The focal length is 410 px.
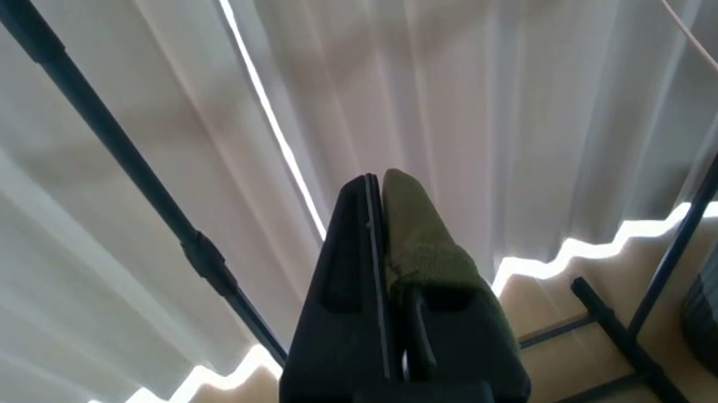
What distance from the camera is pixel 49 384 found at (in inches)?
40.70

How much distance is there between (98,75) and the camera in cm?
54.8

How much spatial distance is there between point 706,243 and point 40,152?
1.417 meters

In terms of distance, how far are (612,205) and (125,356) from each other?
1.282 meters

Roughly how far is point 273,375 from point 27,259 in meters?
0.681

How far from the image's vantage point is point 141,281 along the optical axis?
853mm

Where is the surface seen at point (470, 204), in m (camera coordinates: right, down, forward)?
(0.243, 0.005, 0.901)

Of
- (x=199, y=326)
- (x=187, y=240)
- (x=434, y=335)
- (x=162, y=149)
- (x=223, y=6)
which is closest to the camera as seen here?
(x=434, y=335)

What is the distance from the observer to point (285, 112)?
2.120ft

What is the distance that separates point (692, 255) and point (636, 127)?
0.466 m

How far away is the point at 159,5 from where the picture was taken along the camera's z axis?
528 millimetres

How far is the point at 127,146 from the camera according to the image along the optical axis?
32.6cm

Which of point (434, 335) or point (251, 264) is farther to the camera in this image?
point (251, 264)

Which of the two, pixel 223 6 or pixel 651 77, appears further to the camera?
pixel 651 77

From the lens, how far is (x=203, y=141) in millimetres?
687

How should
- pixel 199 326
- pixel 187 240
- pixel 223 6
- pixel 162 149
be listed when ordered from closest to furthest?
1. pixel 187 240
2. pixel 223 6
3. pixel 162 149
4. pixel 199 326

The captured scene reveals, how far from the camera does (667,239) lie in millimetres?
1164

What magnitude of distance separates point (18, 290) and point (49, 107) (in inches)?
17.43

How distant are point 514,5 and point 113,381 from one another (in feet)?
4.196

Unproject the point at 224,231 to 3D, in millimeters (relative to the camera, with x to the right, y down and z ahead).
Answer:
(-272, 60, 817)

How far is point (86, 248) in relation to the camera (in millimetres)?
763

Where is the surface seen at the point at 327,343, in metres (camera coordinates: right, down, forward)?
(-0.006, 0.027, 0.077)

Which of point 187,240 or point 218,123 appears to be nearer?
point 187,240
